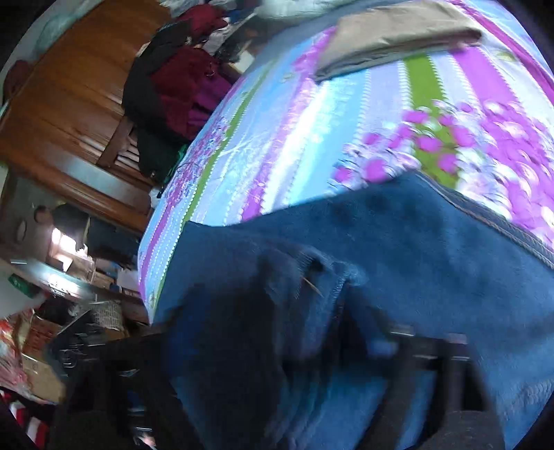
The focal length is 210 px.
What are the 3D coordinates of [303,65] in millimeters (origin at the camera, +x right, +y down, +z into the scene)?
(59, -357, 357)

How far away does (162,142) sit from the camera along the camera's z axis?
1055 millimetres

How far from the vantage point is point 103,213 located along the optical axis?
4.010 ft

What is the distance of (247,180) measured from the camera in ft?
0.948

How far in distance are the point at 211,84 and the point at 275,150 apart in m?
1.048

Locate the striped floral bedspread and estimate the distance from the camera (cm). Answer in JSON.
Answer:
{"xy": [294, 138], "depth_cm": 24.9}

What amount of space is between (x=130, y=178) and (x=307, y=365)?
1.660 metres

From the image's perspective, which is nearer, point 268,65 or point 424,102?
point 424,102

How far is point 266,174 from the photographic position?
10.27 inches

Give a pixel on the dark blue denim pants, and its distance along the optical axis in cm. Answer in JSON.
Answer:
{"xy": [398, 249], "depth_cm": 10.9}

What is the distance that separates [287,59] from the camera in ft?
1.508

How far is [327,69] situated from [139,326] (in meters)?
1.917

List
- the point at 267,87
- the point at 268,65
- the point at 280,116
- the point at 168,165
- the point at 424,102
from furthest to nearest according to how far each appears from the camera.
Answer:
the point at 168,165
the point at 268,65
the point at 267,87
the point at 280,116
the point at 424,102

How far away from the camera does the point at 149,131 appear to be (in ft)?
3.251

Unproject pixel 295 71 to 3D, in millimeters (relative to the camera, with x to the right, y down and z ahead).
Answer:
(42, -346, 366)

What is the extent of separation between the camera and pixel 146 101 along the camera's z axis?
0.799m

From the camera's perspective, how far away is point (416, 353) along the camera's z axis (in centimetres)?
5.1

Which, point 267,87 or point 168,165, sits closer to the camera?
point 267,87

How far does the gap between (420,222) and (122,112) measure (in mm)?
1720
